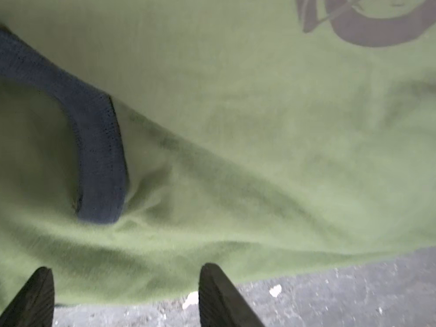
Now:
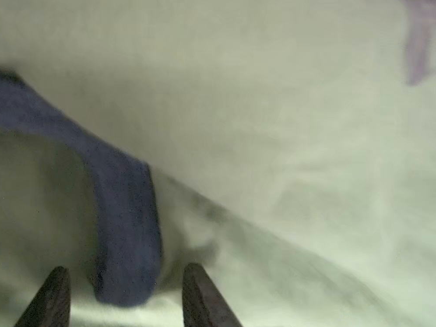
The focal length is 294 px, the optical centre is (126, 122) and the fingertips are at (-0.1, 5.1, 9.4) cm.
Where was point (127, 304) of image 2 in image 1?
[103, 224]
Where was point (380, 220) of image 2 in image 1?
[291, 137]
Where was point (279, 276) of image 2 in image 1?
[223, 193]
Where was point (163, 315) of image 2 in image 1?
[134, 235]
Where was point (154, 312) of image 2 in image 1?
[126, 232]
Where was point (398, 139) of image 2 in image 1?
[301, 75]
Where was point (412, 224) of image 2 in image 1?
[317, 140]
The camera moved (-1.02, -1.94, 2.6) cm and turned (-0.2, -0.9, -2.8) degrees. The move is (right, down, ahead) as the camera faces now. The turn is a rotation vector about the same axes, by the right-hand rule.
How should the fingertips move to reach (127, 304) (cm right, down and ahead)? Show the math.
Match in image 1: (103, 224)
Lens distortion: small
Corrected for the turn = (103, 224) rotated by (0.2, 0.9, 2.8) degrees = (103, 222)
Parallax in y = 222 - 304 = -82 px
Pixels from centre = 222 - 122 = 100 px
Depth = (focal length × move down - pixels from centre × move ahead) / parallax = (294 × (-1.94) - 100 × 2.6) / (-82) = (-570.36 - 260) / (-82) = -830.36 / (-82) = 10.1 cm
Right of the camera ≈ 0.0 cm
Down from the camera ≈ 5.8 cm
From the fingertips = (right, down, depth) - fingertips = (0.0, 5.8, 10.1) - (-0.1, 5.1, 9.4) = (0.1, 0.7, 0.7) cm
If I closed now, would that point be between the fingertips? yes
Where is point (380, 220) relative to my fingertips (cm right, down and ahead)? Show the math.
Match in image 1: (291, 137)
Lens distortion: small
Corrected for the turn = (291, 137) rotated by (0.2, 0.9, 2.8) degrees = (296, 144)
Parallax in x = 296 - 380 = -84 px
Pixels from centre = 296 - 126 = 170 px
Depth = (focal length × move right - pixels from centre × move ahead) / parallax = (294 × (-1.02) - 170 × 2.6) / (-84) = (-299.88 - 442) / (-84) = -741.88 / (-84) = 8.8 cm
Right of the camera = (x - centre x) × depth / focal length = (380 - 126) × 8.8 / 294 = 7.6 cm
Down from the camera = (y - centre y) × depth / focal length = (220 - 122) × 8.8 / 294 = 2.9 cm
From the fingertips = (right, down, depth) - fingertips = (7.6, 2.9, 8.8) - (-0.1, 5.1, 9.4) = (7.7, -2.2, -0.6) cm
If I closed now, would that point be between the fingertips? no
